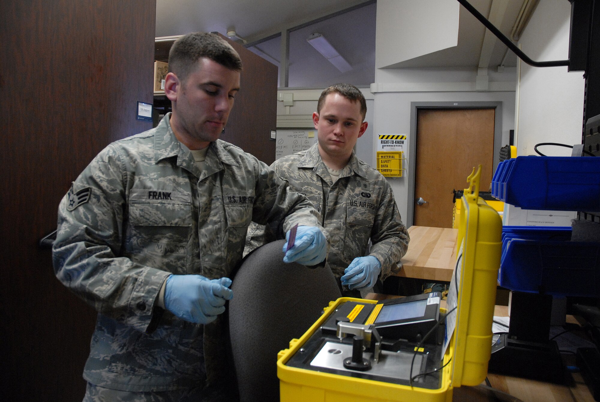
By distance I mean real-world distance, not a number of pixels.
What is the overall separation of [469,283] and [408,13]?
4122 millimetres

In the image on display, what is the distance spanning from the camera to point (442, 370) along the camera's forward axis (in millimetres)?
559

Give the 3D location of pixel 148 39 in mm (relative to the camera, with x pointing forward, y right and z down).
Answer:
(2016, -762, -811)

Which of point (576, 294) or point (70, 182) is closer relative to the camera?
point (576, 294)

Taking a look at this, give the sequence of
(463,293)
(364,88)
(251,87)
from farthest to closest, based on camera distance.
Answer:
1. (364,88)
2. (251,87)
3. (463,293)

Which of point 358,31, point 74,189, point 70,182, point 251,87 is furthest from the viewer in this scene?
point 358,31

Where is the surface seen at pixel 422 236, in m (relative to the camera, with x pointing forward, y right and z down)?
(2.38, 0.73, 0.21)

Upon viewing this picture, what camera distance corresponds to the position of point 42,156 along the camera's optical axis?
155 cm

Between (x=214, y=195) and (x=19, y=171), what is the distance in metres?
0.92

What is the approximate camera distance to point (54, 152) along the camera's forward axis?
1.59 metres

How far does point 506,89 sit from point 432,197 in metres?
1.33

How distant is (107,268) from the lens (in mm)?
847

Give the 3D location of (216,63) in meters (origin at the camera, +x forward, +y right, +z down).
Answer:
(1.00, -0.21, -0.34)

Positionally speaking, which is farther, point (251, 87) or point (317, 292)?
point (251, 87)

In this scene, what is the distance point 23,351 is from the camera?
1.51 meters

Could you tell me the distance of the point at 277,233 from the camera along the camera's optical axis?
1.24 meters

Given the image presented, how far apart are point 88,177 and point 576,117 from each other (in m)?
1.92

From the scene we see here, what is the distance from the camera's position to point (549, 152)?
7.33ft

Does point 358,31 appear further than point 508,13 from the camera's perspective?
Yes

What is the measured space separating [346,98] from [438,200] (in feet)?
10.6

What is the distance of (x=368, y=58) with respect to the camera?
582 centimetres

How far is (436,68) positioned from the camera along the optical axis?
14.0 feet

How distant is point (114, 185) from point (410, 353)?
72cm
